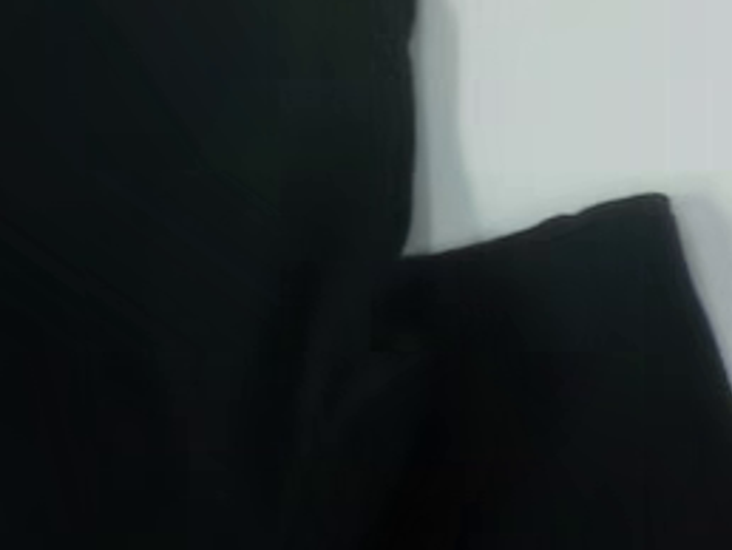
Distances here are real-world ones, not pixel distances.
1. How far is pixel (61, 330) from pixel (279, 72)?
around 51 millimetres
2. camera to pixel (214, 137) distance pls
around 256 millimetres
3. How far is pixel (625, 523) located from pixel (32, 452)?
around 84 millimetres
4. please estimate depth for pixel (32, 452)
around 243 millimetres
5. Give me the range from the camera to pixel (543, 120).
around 244 millimetres
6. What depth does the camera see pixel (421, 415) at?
around 227 millimetres
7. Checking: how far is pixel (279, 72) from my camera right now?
around 257 millimetres
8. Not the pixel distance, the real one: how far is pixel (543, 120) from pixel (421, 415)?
around 47 millimetres
